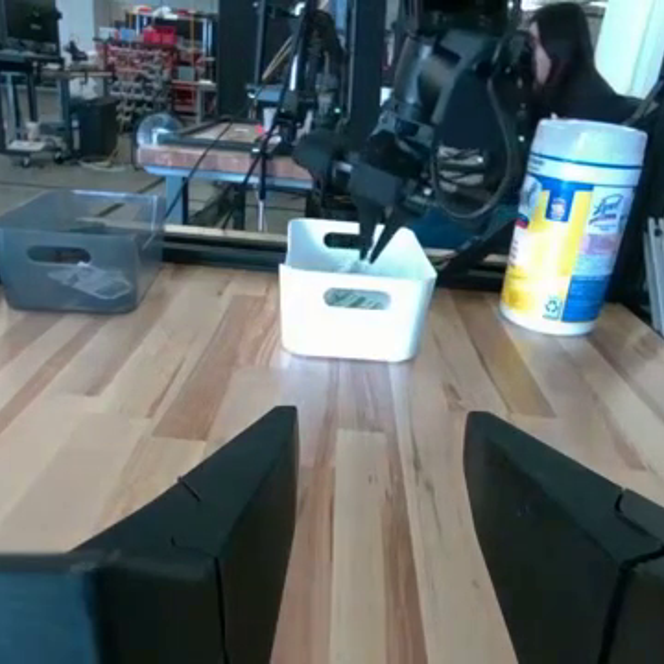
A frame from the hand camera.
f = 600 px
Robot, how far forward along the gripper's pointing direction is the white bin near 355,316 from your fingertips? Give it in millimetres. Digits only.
401
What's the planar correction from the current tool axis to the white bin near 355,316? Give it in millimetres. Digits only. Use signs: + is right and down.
[2, 105]
